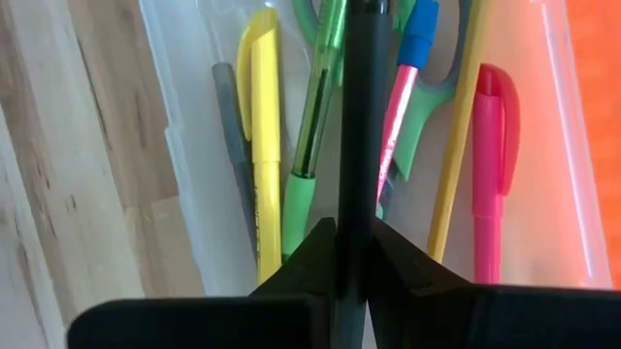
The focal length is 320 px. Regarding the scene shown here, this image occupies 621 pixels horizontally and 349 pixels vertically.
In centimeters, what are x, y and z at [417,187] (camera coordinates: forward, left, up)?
(13.5, -4.4, -0.5)

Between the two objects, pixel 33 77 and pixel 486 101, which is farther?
pixel 33 77

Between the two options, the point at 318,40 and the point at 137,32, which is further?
the point at 137,32

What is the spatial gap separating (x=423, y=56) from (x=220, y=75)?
0.082 meters

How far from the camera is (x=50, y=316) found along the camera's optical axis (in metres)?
0.151

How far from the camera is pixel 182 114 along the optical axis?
0.142 metres

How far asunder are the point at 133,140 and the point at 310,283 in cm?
12.3

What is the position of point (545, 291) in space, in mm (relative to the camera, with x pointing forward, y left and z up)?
(34, -26, -13)

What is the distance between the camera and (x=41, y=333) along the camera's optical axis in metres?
0.152

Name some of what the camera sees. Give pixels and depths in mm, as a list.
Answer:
- black pen (359, 127): 73 mm
- yellow pen (260, 145): 125 mm
- pink pen (490, 174): 125 mm
- green pen (315, 137): 125 mm
- yellow pencil (456, 137): 124 mm
- pink-and-blue pen (403, 108): 117 mm

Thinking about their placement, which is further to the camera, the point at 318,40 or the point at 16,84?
the point at 16,84

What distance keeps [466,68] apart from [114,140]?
156mm

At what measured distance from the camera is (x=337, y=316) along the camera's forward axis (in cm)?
8.3

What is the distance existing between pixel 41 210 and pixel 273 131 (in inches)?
4.77

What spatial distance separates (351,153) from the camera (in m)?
0.076

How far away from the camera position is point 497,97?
0.121 meters

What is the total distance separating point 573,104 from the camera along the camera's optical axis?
0.403 ft

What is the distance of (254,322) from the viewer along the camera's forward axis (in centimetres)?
3.4
